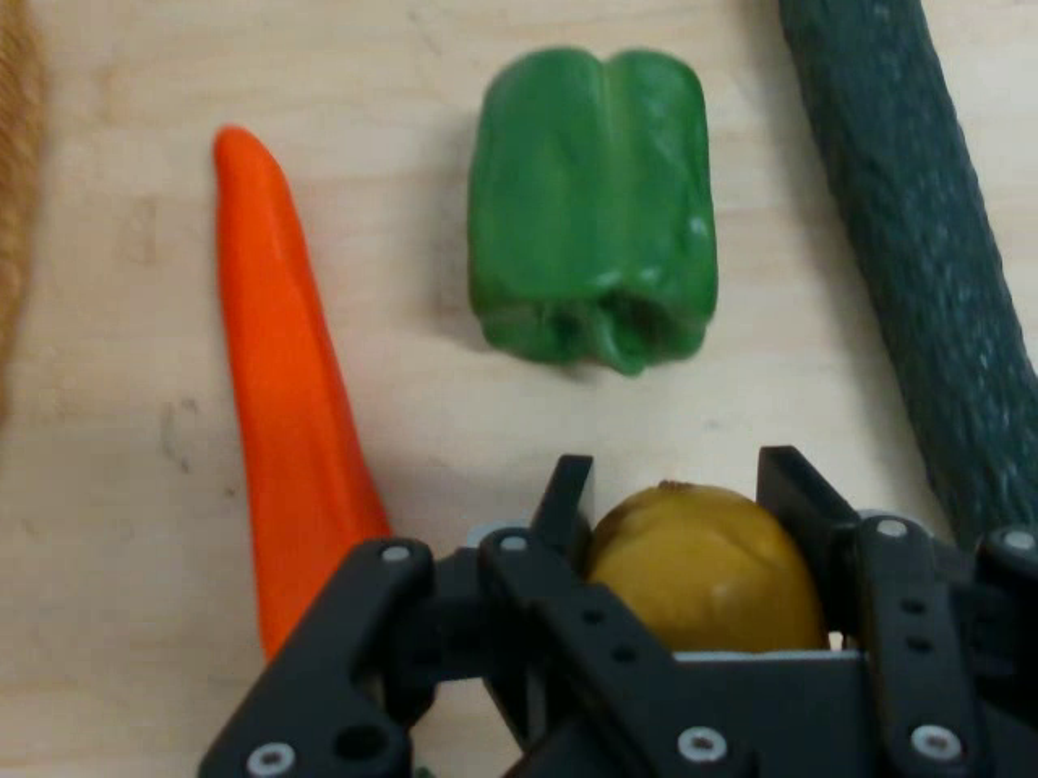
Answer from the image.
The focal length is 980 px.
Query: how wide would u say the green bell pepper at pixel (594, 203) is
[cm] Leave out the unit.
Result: 6.4
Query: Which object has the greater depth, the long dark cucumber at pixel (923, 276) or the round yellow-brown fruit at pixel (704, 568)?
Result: long dark cucumber
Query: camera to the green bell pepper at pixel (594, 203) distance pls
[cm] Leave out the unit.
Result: 24.6
